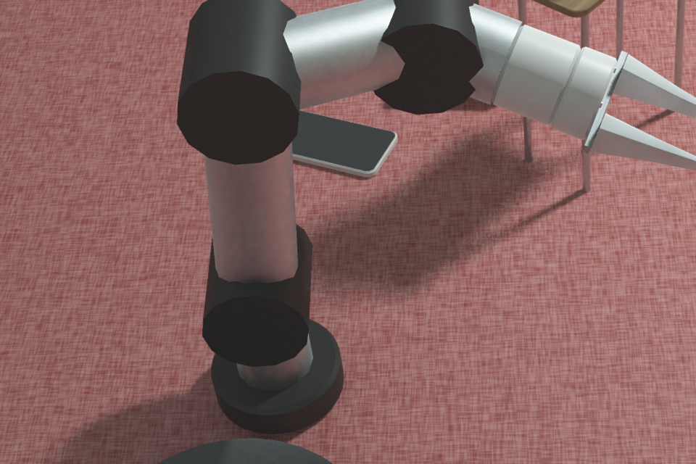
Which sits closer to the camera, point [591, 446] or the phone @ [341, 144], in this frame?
Point [591, 446], I think.
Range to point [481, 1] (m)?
1.79 metres from the camera.
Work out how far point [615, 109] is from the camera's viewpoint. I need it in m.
Roughly 1.63 metres.
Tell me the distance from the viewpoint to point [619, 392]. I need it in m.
It's 1.36 metres away.
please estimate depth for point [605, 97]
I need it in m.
1.20 metres from the camera.
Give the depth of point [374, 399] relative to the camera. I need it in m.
Point [374, 399] sits about 1.39 metres away.
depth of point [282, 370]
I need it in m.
It's about 1.35 metres away.
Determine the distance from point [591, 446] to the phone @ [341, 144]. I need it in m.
Around 0.46 metres.
